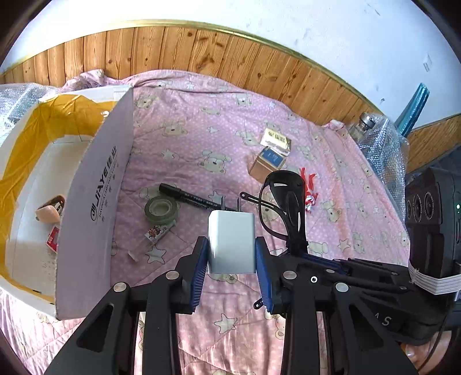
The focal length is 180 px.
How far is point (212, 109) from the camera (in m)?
0.422
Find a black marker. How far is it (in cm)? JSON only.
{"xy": [173, 191], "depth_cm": 25.9}
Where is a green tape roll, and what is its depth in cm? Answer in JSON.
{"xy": [160, 210], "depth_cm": 23.9}
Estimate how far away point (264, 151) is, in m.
0.319
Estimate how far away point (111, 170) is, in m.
0.188
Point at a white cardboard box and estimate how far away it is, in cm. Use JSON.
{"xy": [83, 168], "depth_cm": 11.8}
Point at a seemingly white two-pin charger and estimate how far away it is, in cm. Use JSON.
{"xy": [231, 229], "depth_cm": 11.3}
